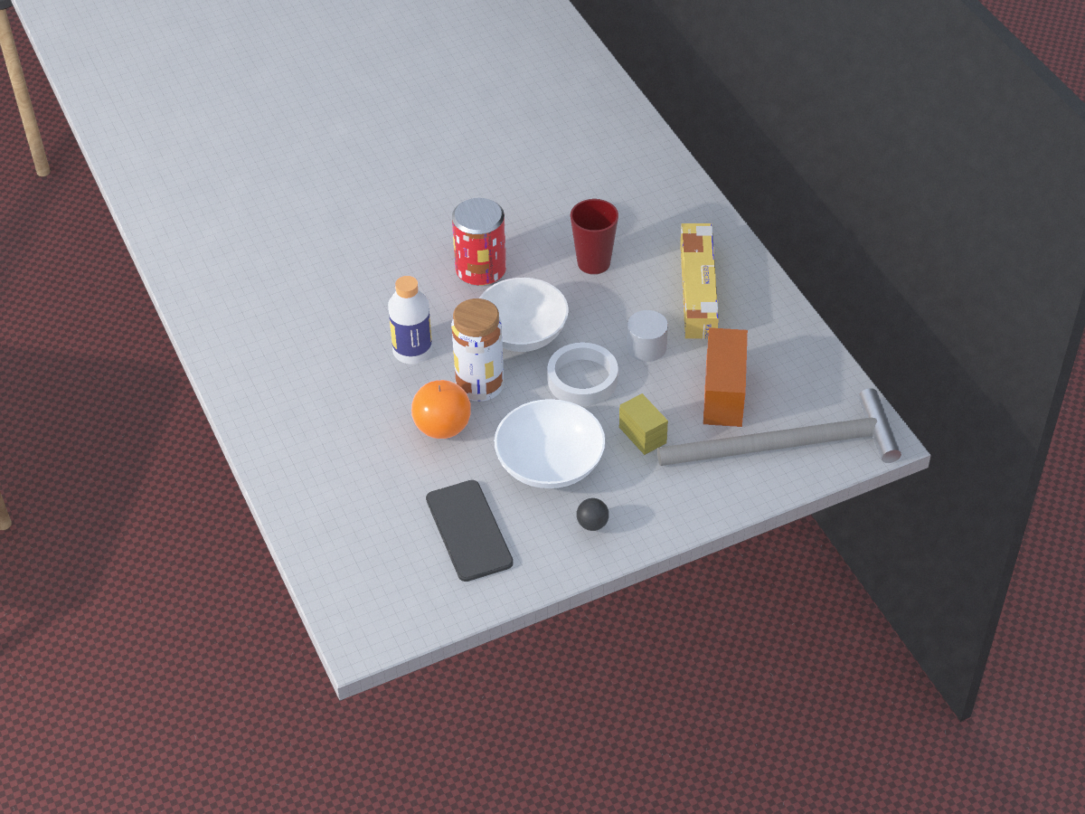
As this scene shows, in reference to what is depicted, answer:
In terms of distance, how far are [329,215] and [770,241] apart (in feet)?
2.58

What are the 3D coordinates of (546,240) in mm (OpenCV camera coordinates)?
(6, -245, 2778)

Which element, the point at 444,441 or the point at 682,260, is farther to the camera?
the point at 682,260

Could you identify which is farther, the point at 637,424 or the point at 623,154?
the point at 623,154

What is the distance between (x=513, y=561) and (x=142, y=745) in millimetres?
1022

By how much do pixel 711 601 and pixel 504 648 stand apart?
0.37 m

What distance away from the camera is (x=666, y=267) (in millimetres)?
2738

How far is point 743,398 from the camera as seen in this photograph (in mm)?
2491

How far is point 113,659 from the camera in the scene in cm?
322.2

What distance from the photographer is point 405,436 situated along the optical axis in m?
2.53

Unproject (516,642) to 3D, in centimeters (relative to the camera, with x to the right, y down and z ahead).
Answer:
(-4.4, 40.3, 323.5)

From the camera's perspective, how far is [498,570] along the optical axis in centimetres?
237.6

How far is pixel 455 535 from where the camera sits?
2.41 m

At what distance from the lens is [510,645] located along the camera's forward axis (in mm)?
3231

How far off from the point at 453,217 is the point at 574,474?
43.1 cm

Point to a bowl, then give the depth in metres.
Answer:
(549,443), 2.514 metres

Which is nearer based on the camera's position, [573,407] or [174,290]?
[573,407]

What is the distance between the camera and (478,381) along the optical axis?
2533 millimetres
